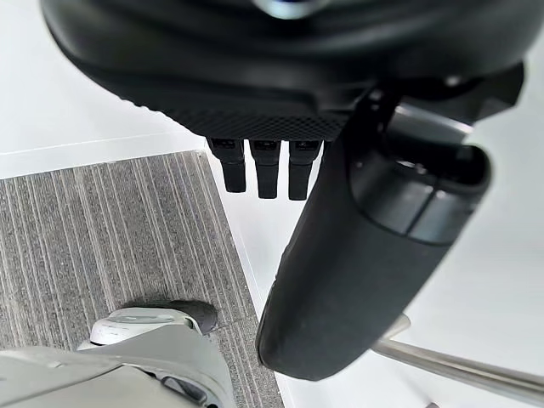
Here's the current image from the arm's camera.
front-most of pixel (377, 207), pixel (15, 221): Pixel (377, 207)
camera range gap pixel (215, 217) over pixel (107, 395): 52 cm
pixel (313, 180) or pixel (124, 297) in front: Pixel (313, 180)
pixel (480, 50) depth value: 4 cm
